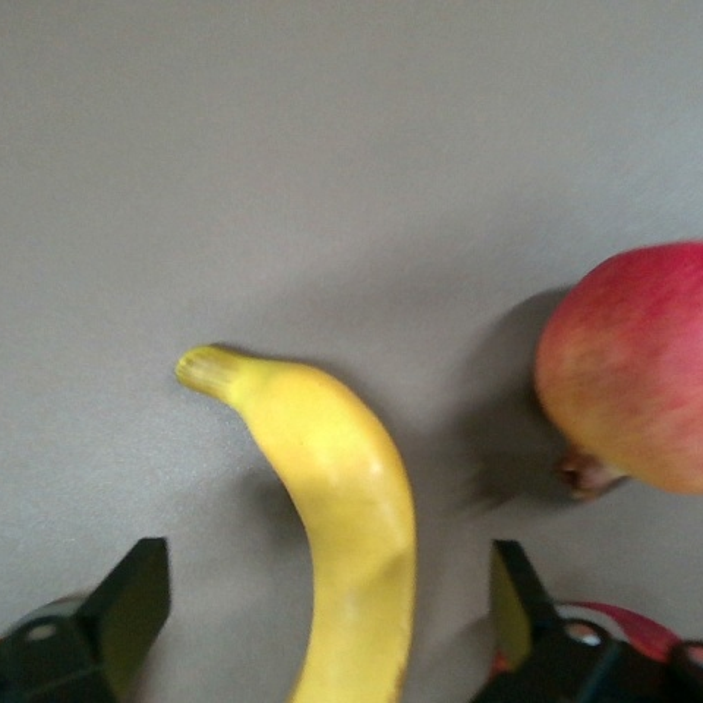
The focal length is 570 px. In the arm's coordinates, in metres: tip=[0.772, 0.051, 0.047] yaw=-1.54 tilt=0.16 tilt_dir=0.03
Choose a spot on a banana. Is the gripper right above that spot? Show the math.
Banana: at (336, 460)
Spot straight below the gripper: (331, 560)
Gap right in the image ≈ 0.002 m
Gap up in the image ≈ 0.031 m
Image right, in the arm's axes = (cos(yaw), sin(yaw)) = (cos(-1.54), sin(-1.54)) = (0.031, -1.000)
Image up, in the arm's axes = (-sin(yaw), cos(yaw)) = (1.000, 0.031)
Move = gap right × image right + gap up × image up = 0.002 × (0.031, -1.000) + 0.031 × (1.000, 0.031) = (0.031, -0.001) m
New position = tip + move = (0.772, 0.051) + (0.031, -0.001) = (0.803, 0.050) m
Length of the move = √(0.031² + (-0.001)²) = 0.031 m
Lined up (within 0.02 m)? 0.031 ≥ 0.02, so no
